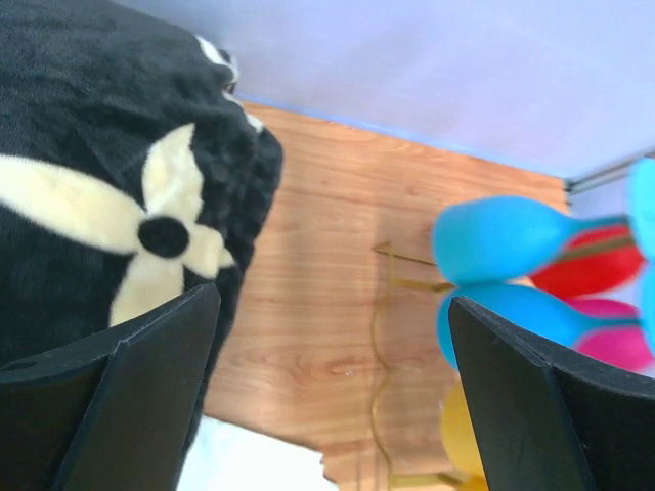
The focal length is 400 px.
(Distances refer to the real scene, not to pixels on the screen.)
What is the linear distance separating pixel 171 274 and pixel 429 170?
0.498 m

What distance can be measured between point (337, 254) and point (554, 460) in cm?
46.0

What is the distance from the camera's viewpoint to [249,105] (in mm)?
527

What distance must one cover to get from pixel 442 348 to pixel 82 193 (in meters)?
0.298

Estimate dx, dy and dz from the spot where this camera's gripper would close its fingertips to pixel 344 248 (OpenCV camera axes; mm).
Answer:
(15, -20, 391)

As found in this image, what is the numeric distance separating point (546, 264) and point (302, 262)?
28.1cm

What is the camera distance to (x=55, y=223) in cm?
18.9

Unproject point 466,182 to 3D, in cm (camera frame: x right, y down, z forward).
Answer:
(22.6, -11.4, 68.1)

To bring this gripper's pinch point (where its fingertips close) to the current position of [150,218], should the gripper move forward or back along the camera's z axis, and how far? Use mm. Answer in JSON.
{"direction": "forward", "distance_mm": 83}

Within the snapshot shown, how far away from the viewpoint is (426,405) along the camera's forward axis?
1.780 feet

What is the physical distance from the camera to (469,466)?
1.045 ft

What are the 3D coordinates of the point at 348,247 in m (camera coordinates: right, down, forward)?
(0.020, -0.003, 0.544)

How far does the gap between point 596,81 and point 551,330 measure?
1.375 ft

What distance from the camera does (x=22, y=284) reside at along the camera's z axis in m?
0.177

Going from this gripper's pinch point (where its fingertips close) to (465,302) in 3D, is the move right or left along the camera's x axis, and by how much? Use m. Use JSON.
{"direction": "right", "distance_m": 0.044}

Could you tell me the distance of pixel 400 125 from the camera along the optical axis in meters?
0.610

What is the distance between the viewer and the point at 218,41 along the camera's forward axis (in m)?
0.427

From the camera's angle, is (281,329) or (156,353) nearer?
(156,353)

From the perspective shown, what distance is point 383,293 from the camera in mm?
552

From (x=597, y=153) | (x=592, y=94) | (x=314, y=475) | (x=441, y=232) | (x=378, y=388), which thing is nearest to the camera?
(x=441, y=232)

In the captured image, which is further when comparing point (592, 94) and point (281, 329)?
point (592, 94)

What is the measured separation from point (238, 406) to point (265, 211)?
0.222 metres

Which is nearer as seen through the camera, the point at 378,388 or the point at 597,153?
the point at 378,388

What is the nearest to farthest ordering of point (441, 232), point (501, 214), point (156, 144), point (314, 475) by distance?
point (156, 144)
point (501, 214)
point (441, 232)
point (314, 475)

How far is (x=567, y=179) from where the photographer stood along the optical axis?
839mm

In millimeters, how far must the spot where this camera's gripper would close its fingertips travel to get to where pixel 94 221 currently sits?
137

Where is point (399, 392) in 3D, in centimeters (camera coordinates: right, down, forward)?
(8.7, 19.0, 52.8)
